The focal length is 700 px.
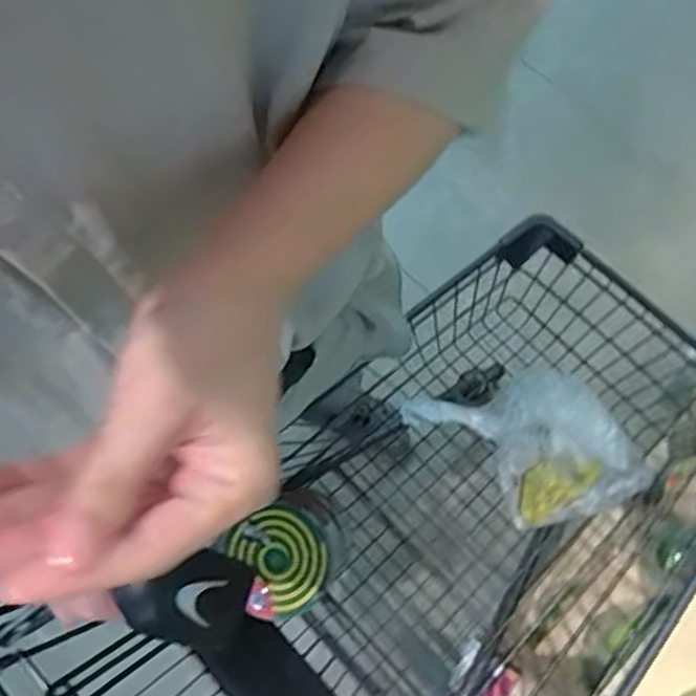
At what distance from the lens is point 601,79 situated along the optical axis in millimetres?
2056

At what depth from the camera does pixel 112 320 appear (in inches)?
13.85

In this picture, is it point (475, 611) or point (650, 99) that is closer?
point (475, 611)

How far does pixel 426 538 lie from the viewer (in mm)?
1077

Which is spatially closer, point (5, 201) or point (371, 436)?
point (5, 201)

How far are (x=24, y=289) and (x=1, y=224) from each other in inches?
1.51

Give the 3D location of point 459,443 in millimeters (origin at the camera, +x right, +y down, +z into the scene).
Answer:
(173, 148, 1081)

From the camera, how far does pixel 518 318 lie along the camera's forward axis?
1.082 metres

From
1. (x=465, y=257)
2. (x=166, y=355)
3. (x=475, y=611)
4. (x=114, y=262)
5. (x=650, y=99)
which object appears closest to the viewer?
(x=166, y=355)

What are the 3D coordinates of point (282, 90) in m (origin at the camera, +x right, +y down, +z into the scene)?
(-0.032, -0.125, 0.339)

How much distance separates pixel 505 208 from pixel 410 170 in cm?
144.6

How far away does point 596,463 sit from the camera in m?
1.000

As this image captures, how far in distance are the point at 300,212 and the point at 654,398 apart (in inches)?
32.11

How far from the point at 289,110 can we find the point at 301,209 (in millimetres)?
50

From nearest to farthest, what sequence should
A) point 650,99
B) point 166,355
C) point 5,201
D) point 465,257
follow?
1. point 166,355
2. point 5,201
3. point 465,257
4. point 650,99

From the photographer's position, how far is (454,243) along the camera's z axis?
5.527 feet

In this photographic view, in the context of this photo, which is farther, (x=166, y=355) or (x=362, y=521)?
(x=362, y=521)

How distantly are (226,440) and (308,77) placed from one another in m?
0.198

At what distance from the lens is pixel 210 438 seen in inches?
9.67

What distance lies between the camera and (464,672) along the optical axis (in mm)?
1032

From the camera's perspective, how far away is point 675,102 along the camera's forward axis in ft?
6.414

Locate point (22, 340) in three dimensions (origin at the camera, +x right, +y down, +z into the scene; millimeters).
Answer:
(-151, -4, 325)

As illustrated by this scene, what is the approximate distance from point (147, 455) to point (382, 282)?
0.400m
